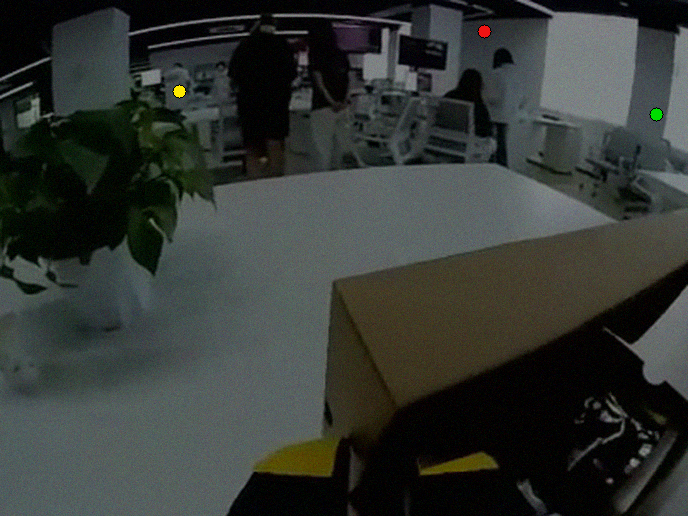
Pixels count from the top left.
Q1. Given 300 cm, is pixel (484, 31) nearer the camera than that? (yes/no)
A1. no

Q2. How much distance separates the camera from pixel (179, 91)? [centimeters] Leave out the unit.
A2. 455.5

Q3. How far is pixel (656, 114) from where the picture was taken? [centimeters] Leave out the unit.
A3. 316.1

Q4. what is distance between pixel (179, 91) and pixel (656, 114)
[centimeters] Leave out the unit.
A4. 670.7

